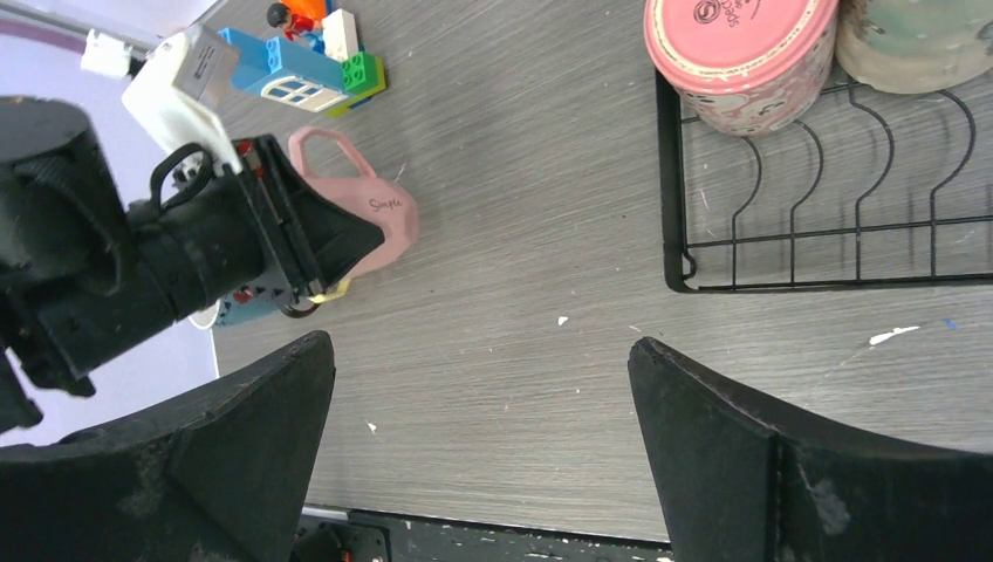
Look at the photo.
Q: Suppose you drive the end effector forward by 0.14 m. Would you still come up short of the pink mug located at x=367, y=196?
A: yes
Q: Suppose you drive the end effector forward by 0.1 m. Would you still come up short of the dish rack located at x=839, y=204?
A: yes
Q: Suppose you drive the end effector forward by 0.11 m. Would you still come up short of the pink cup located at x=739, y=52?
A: yes
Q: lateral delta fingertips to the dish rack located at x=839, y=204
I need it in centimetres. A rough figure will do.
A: 23 cm to the right
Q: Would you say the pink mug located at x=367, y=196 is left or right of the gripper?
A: left
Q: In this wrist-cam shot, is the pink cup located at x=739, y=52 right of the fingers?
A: yes
